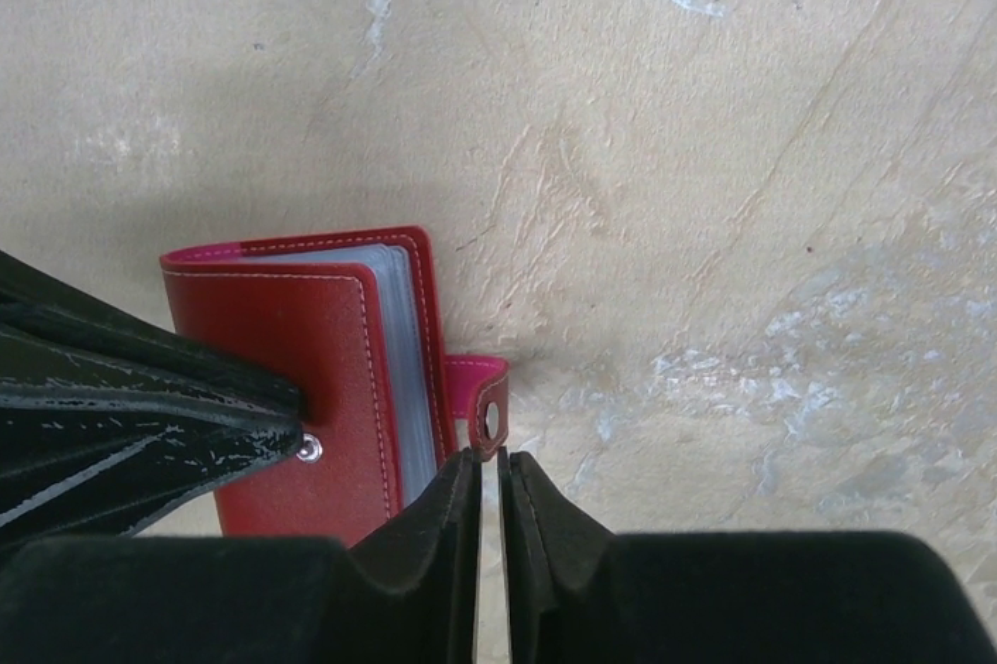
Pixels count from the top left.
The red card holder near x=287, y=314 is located 2.6 in from the end effector's fingertips.
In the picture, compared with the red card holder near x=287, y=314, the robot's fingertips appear lower.
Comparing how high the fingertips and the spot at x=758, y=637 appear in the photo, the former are higher.
